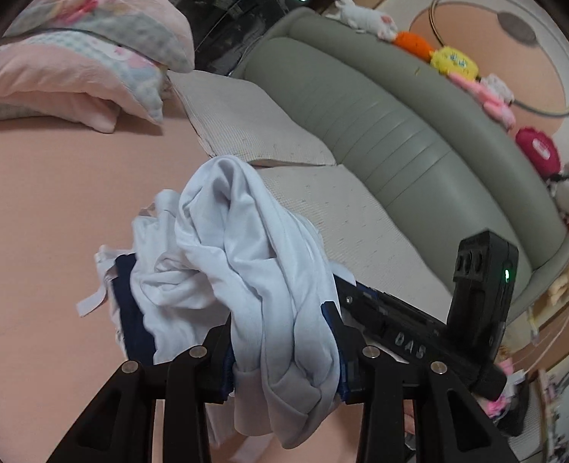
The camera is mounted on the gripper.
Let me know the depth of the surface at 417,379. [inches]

2 inches

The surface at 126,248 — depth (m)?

0.25 metres

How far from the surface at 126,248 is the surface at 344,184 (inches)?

21 inches

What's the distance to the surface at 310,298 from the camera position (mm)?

95 millimetres

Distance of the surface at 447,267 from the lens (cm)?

57 centimetres

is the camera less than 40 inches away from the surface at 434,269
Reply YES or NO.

YES

